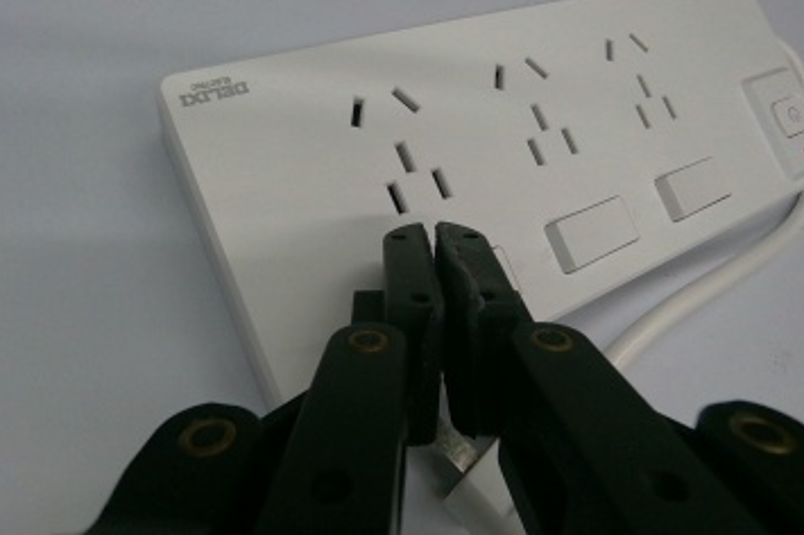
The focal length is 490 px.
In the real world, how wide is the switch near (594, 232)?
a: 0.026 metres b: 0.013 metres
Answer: b
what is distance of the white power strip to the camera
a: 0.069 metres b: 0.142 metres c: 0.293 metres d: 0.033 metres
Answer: b
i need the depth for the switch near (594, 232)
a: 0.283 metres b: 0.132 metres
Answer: b
